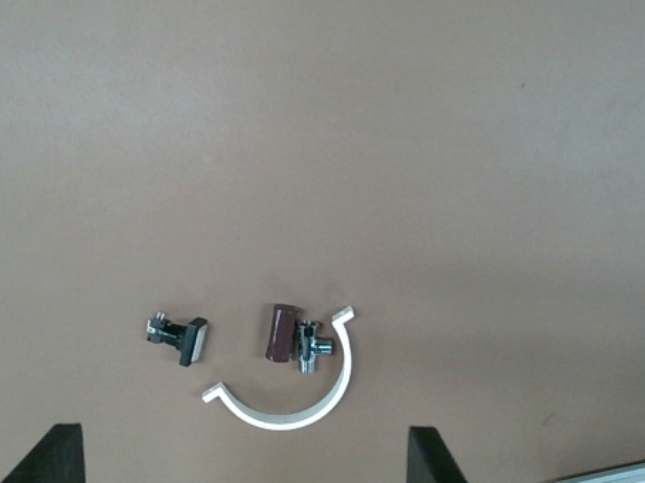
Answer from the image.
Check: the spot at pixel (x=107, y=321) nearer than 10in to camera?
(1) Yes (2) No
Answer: 2
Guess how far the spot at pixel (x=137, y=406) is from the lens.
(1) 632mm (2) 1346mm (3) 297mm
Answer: 1
